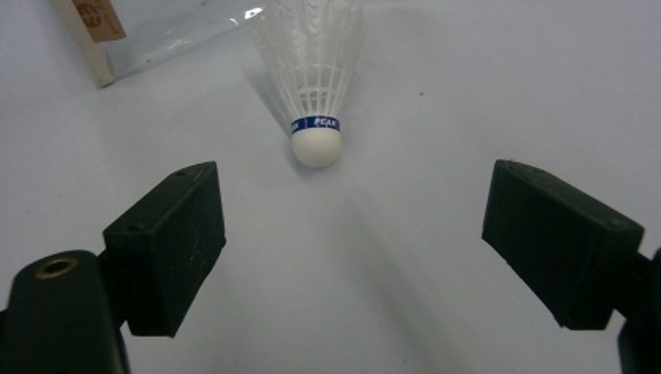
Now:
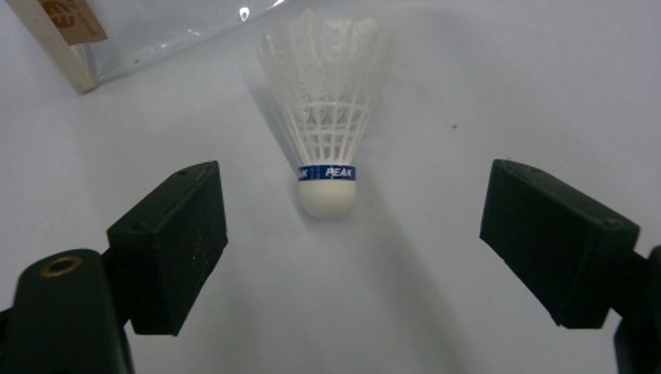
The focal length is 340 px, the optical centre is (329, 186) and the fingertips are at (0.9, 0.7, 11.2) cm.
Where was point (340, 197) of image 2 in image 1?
[327, 143]
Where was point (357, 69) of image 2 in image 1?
[335, 37]
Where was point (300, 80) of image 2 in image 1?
[289, 48]
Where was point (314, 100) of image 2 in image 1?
[301, 64]
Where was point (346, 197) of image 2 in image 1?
[333, 143]
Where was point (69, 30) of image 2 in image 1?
[96, 29]
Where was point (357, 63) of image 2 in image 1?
[334, 31]
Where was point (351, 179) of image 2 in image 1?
[336, 129]
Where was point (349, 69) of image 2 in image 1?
[328, 36]
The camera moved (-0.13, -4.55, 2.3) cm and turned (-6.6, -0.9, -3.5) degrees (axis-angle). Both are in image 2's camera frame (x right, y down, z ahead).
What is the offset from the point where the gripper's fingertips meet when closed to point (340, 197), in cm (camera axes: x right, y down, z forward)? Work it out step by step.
Match in image 1: (327, 143)
Lens distortion: small
Corrected for the turn = (327, 143) rotated by (6.6, 0.9, 3.5) degrees = (336, 103)
Shift in y = 103 - 197 = -94 px
Pixels from centre = 103 - 186 = -83 px
Depth = (focal length * move down - pixels from centre * move ahead) / shift = (340 * (-4.55) - (-83) * 2.3) / (-94) = (-1547 - (-190.9)) / (-94) = -1356.1 / (-94) = 14.4 cm
Right of the camera = (x - centre x) * depth / focal length = (340 - 329) * 14.4 / 340 = 0.5 cm
Down from the camera = (y - centre y) * depth / focal length = (197 - 186) * 14.4 / 340 = 0.5 cm
Offset = (right, down, depth) - fingertips = (0.5, 0.5, 14.4) - (0.9, 0.7, 11.2) = (-0.4, -0.2, 3.2) cm
Is that point where the fingertips would close? no
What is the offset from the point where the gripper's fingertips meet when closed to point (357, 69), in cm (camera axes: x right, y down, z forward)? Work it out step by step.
Match in image 1: (335, 37)
Lens distortion: small
Corrected for the turn = (335, 37) rotated by (6.6, 0.9, 3.5) degrees = (352, -12)
Shift in y = -12 - 69 = -81 px
Pixels from centre = -12 - 186 = -198 px
Depth = (focal length * move down - pixels from centre * move ahead) / shift = (340 * (-4.55) - (-198) * 2.3) / (-81) = (-1547 - (-455.4)) / (-81) = -1091.6 / (-81) = 13.5 cm
Right of the camera = (x - centre x) * depth / focal length = (357 - 329) * 13.5 / 340 = 1.1 cm
Down from the camera = (y - centre y) * depth / focal length = (69 - 186) * 13.5 / 340 = -4.6 cm
Offset = (right, down, depth) - fingertips = (1.1, -4.6, 13.5) - (0.9, 0.7, 11.2) = (0.2, -5.3, 2.3) cm
Is that point where the fingertips would close? no
